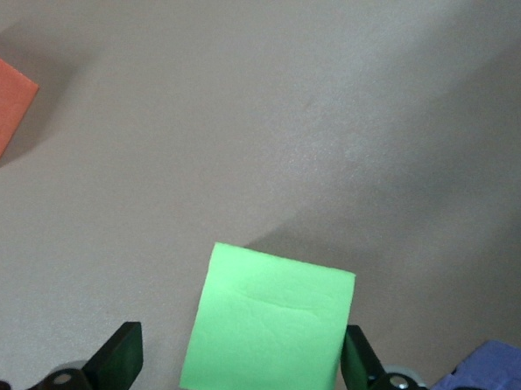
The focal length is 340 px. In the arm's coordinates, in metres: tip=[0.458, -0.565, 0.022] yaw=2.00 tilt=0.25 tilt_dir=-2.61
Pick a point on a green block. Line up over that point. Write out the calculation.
Green block: at (265, 344)
Where the gripper would land: (242, 341)
Gap right in the picture ~ 0.012 m
Gap up in the picture ~ 0.005 m
Picture right, in the arm's axes = (cos(yaw), sin(yaw)) = (cos(2.00), sin(2.00)) = (-0.416, 0.909)
Picture up, in the arm's axes = (-sin(yaw), cos(yaw)) = (-0.909, -0.416)
Move = gap right * picture right + gap up * picture up = 0.012 * (-0.416, 0.909) + 0.005 * (-0.909, -0.416) = (-0.010, 0.009) m
Target = tip + move = (0.458, -0.565) + (-0.010, 0.009) = (0.448, -0.556) m
Distance to move = sqrt((-0.010)**2 + 0.009**2) = 0.013 m
Lined up before moving (within 0.02 m)? 0.013 < 0.02, so yes
